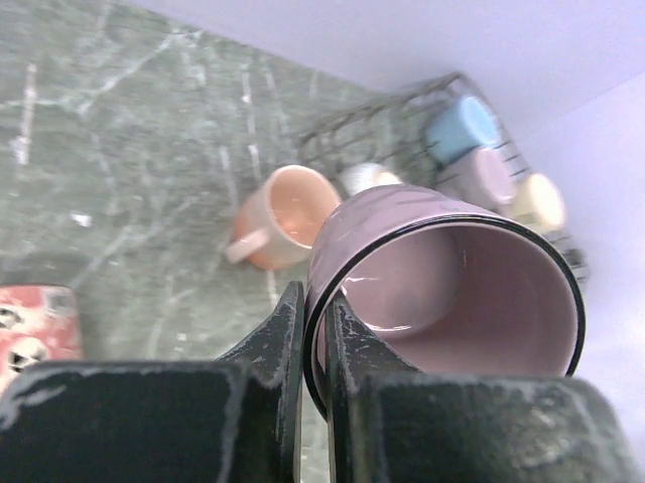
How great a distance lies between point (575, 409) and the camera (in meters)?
0.034

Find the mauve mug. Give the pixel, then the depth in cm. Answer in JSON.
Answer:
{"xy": [452, 284], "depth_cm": 19.7}

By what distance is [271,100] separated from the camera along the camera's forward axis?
0.524m

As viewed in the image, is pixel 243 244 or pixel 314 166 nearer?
pixel 243 244

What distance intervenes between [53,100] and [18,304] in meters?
0.227

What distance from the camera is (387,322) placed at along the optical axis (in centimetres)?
20.4

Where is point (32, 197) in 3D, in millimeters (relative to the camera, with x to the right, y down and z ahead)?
(-242, -39, 327)

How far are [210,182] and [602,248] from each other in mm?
720

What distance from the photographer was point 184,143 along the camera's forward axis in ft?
1.402

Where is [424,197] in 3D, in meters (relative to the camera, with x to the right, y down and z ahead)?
(0.035, -0.016, 0.134)

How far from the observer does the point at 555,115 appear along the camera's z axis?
31.58 inches

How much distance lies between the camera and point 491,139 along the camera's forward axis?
2.146 feet

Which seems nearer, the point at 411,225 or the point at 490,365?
the point at 411,225

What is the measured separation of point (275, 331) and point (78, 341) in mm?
230

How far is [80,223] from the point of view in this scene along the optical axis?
13.44 inches

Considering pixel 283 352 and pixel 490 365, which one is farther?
pixel 490 365

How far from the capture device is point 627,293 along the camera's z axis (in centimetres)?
69.9

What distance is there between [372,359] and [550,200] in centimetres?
69.0
